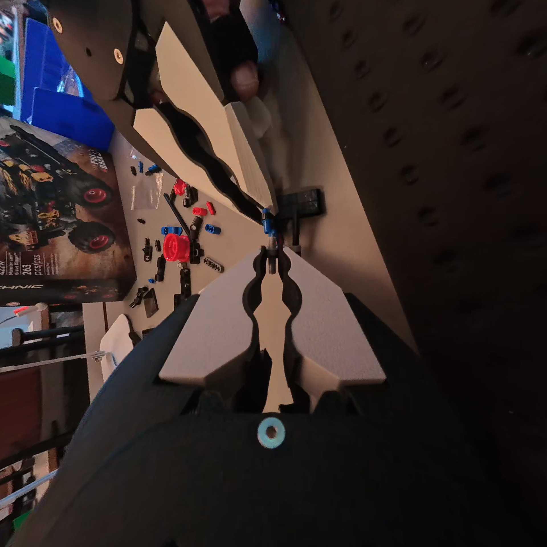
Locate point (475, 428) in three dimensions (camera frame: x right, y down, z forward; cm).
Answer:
(8.2, 6.3, 9.3)

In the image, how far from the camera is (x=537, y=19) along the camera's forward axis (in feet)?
0.27

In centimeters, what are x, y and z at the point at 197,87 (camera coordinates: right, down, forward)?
(-3.8, -9.4, 11.6)

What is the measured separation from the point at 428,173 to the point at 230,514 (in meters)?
0.13

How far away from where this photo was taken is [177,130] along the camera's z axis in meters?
0.14

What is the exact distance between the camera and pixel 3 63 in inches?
70.85

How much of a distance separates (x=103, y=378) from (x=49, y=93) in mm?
470

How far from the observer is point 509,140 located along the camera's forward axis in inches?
3.35

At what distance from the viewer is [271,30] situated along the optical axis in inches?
7.24

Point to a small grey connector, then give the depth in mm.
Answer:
(271, 251), 142 mm

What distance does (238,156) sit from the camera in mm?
128

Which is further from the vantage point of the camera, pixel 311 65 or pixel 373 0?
pixel 311 65

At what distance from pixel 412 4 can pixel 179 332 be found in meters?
0.17

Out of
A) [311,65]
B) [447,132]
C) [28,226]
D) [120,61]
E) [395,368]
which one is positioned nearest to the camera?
[395,368]

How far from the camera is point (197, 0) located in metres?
0.10

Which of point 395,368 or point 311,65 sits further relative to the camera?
point 311,65

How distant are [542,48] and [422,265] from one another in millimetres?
83

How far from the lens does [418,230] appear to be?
10.4 centimetres
